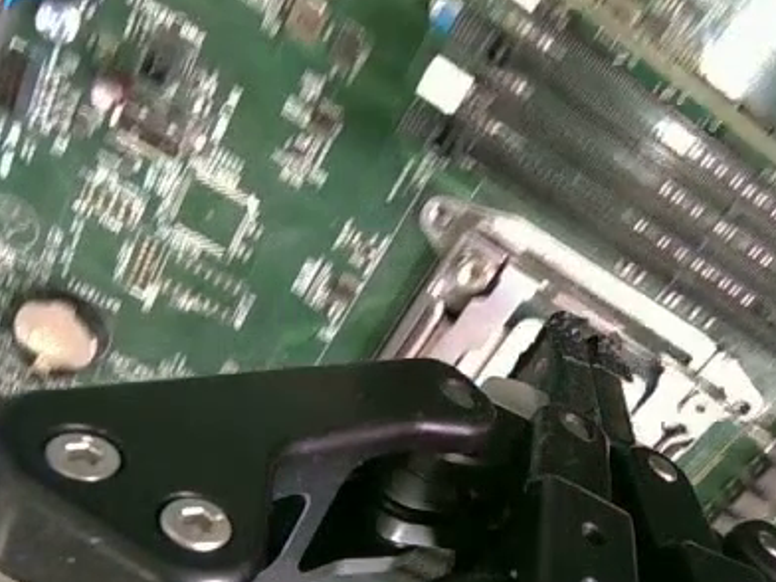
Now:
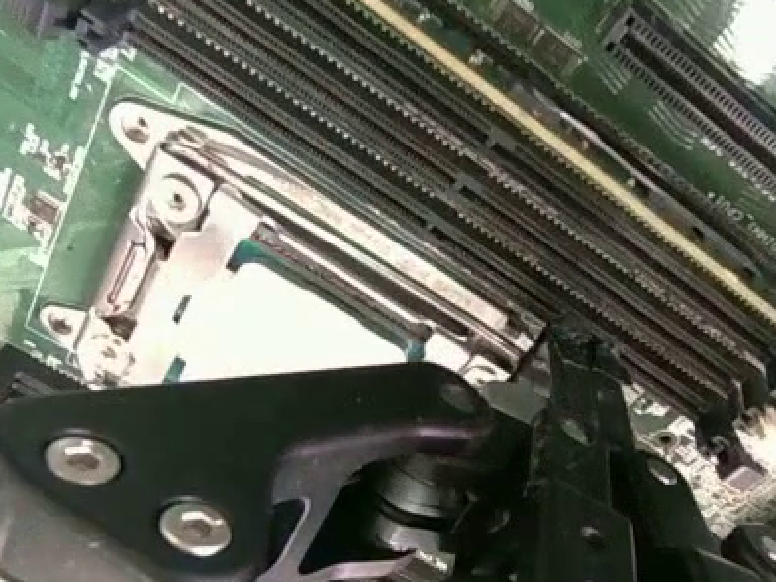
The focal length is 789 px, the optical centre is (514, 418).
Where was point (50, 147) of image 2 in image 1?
[361, 238]
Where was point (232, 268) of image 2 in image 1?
[509, 326]
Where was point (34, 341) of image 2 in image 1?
hidden
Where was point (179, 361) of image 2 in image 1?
hidden
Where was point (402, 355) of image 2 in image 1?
[639, 387]
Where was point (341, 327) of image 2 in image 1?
hidden
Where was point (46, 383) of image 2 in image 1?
hidden
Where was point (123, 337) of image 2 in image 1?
hidden
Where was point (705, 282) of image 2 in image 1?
out of view
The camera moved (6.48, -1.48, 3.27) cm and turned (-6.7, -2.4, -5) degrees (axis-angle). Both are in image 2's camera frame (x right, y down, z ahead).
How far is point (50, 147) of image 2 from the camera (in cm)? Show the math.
In image 1: (361, 238)
Lens distortion: small
With the camera's turn undone = (361, 238) rotated by (6.7, 2.4, 5) degrees = (411, 128)
Disparity in x = 411 - 50 = 361 px
Pixels from centre = 411 - 514 = -103 px
Depth = (focal length * move right - pixels from centre * move ahead) / disparity = (789 * 6.48 - (-103) * 3.27) / 361 = (5112.72 - (-336.81)) / 361 = 5449.53 / 361 = 15.1 cm
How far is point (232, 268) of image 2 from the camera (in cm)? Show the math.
In image 1: (509, 326)
Lens distortion: small
With the camera's turn undone = (509, 326) rotated by (6.7, 2.4, 5) degrees = (555, 232)
Disparity in x = 555 - 232 = 323 px
Pixels from centre = 555 - 514 = 41 px
Depth = (focal length * move right - pixels from centre * move ahead) / disparity = (789 * 6.48 - 41 * 3.27) / 323 = (5112.72 - 134.07) / 323 = 4978.65 / 323 = 15.4 cm
